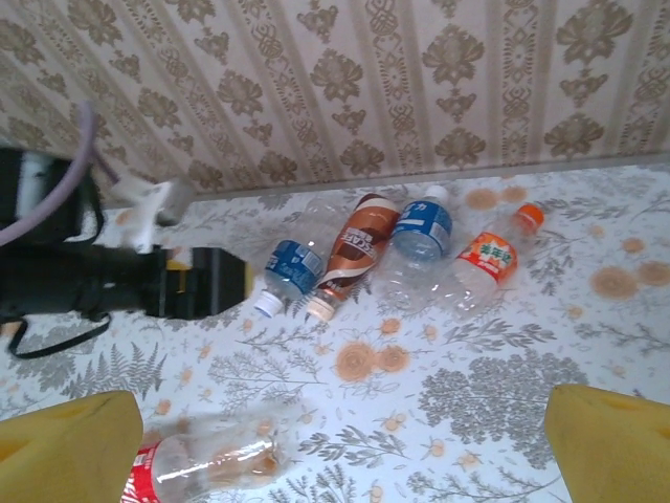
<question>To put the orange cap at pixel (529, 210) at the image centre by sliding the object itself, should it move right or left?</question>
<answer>Left.</answer>
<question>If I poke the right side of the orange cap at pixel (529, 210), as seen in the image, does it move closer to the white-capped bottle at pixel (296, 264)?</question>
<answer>Yes.</answer>
